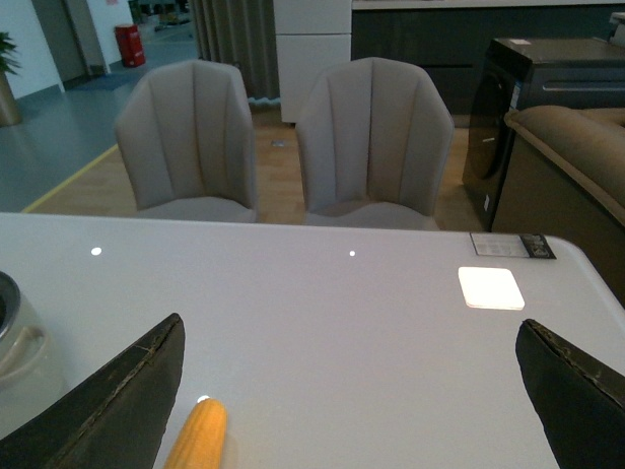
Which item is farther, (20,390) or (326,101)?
(326,101)

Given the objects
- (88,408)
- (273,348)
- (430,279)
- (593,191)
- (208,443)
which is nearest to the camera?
(88,408)

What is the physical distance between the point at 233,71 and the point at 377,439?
44.55 inches

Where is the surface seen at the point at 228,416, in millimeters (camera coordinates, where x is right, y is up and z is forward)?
(-94, -205, 451)

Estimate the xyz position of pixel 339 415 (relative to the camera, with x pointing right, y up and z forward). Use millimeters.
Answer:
(31, -206, 455)

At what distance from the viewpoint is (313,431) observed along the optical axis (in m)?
0.437

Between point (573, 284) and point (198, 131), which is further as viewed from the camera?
point (198, 131)

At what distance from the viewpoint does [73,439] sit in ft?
0.203

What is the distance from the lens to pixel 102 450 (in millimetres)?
68

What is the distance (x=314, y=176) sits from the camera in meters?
1.315

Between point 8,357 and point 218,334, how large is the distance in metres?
0.245

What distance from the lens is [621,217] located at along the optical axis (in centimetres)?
107.0

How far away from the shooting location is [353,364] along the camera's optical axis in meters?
0.519

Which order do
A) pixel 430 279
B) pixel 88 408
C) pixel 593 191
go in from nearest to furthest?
pixel 88 408 → pixel 430 279 → pixel 593 191

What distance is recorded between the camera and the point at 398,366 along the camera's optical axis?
515mm

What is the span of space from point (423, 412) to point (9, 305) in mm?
462

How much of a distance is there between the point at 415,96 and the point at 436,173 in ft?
0.771

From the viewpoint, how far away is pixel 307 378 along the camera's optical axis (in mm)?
501

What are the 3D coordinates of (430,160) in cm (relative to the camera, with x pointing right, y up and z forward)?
(35.8, 22.2, 122.2)

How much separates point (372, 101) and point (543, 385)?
122.6 cm

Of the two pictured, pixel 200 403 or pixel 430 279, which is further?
pixel 430 279

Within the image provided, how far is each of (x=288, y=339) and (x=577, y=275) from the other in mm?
498

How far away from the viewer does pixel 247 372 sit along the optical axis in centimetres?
50.9
